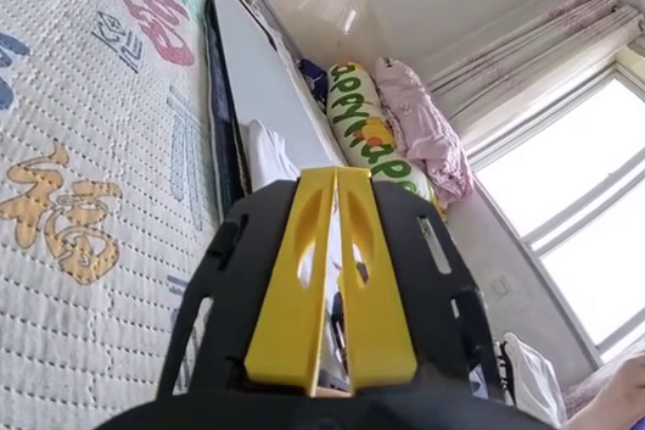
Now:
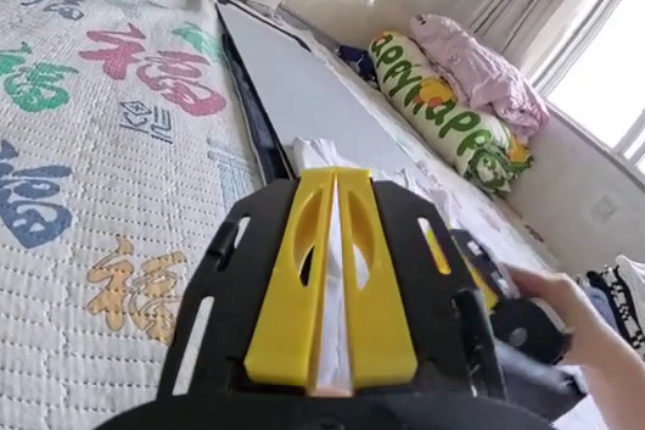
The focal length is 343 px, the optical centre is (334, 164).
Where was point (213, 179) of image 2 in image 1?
[166, 126]
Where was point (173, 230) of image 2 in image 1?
[115, 160]
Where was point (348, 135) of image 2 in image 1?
[295, 141]
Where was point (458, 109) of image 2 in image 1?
[393, 155]
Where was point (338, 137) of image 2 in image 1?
[288, 138]
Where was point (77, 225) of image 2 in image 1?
[15, 111]
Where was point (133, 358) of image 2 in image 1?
[35, 288]
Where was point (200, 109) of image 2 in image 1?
[170, 54]
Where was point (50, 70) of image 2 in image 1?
out of view
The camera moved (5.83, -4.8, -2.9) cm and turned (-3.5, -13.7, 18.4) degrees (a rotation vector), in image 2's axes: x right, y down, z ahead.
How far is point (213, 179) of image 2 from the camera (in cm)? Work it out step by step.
In image 1: (166, 126)
Lens distortion: too large to triangulate
Estimated depth ≈ 54.7 cm
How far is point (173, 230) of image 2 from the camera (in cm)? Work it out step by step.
In image 1: (115, 160)
Lens distortion: too large to triangulate
Estimated depth ≈ 40.4 cm
